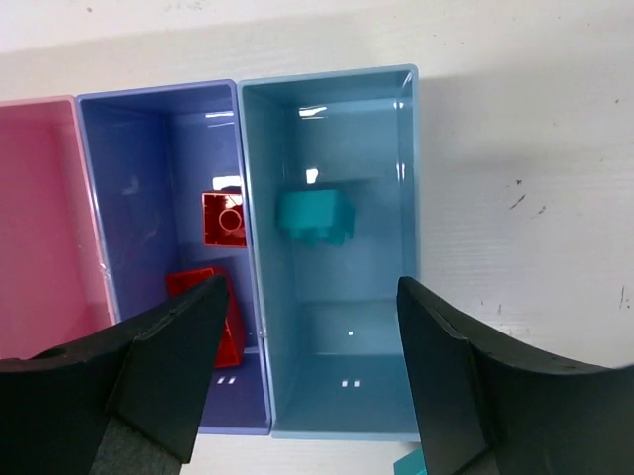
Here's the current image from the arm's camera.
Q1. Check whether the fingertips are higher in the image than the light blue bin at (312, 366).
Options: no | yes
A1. yes

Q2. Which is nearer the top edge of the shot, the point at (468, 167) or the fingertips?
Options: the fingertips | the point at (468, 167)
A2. the point at (468, 167)

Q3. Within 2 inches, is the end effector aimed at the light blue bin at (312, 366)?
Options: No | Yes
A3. No

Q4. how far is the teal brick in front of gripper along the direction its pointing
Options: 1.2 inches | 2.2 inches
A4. 2.2 inches

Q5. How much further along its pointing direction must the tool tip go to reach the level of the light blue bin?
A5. 0.5 inches

